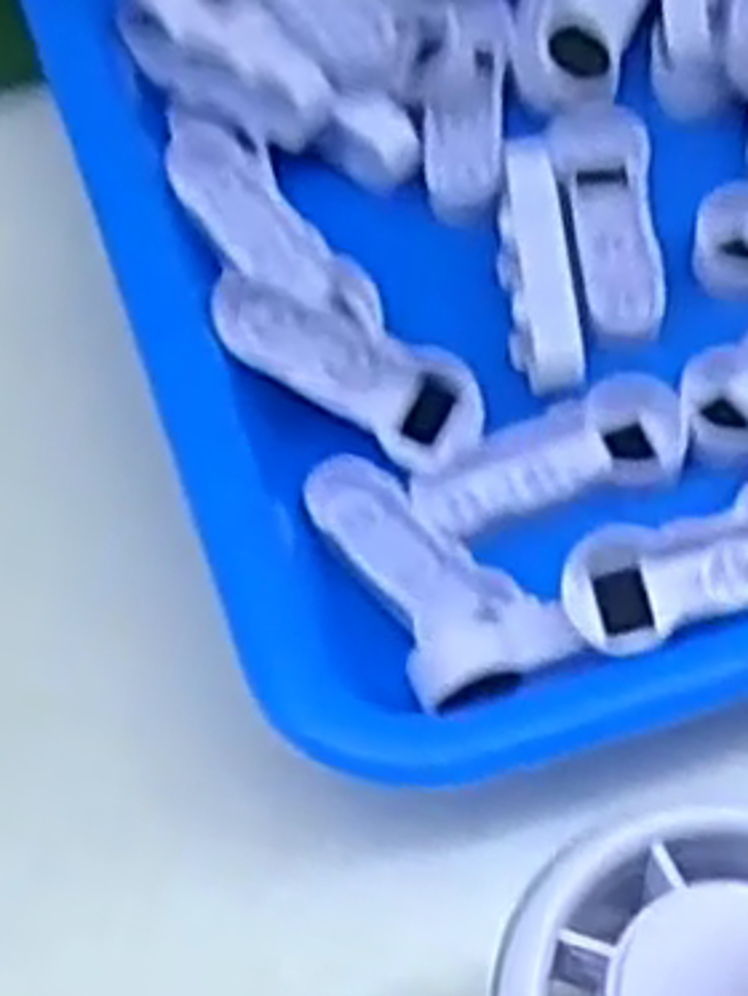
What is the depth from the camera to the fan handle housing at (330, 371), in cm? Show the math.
Edge pixels: (212, 322), (483, 432)
True size parallel to the image plane ≈ 5.2 cm
Size in pixels = sqrt((483 - 212)^2 + (432 - 322)^2) = 292 px
Focal length ≈ 1790 px
Depth = focal length * true size / size in pixels = 1790 * 5.2 / 292 = 31.9 cm
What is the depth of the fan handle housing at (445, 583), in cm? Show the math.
Edge pixels: (347, 457), (489, 696)
True size parallel to the image plane ≈ 4.7 cm
Size in pixels = sqrt((489 - 347)^2 + (696 - 457)^2) = 278 px
Depth = focal length * true size / size in pixels = 1790 * 4.7 / 278 = 30.3 cm
